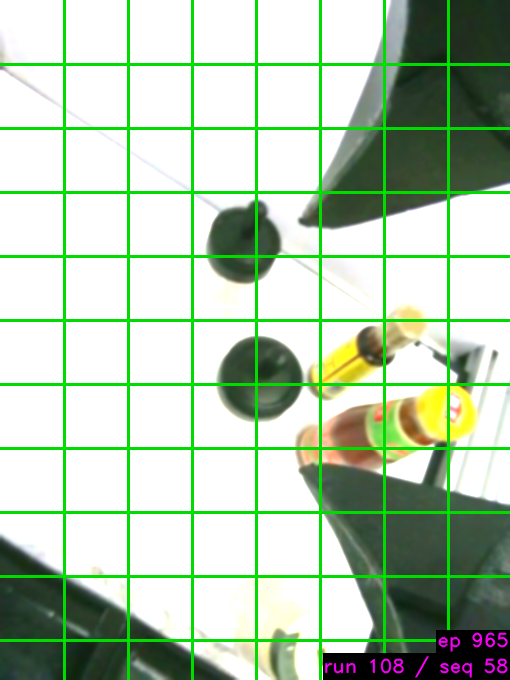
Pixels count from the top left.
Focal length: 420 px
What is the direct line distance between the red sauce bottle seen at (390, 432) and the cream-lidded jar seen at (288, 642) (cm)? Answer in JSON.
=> {"answer_cm": 14}
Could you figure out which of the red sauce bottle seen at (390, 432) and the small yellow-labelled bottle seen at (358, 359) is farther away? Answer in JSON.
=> {"answer": "small yellow-labelled bottle"}
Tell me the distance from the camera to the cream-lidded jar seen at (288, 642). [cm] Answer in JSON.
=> {"answer_cm": 24}
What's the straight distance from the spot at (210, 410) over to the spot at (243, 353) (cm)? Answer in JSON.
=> {"answer_cm": 8}
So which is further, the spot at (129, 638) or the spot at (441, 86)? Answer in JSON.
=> {"answer": "spot at (129, 638)"}
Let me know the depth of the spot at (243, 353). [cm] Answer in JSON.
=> {"answer_cm": 30}
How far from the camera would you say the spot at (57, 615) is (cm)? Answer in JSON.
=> {"answer_cm": 27}
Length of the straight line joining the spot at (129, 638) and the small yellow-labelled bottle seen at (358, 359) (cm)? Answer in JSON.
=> {"answer_cm": 26}
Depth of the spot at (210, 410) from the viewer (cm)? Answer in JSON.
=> {"answer_cm": 36}
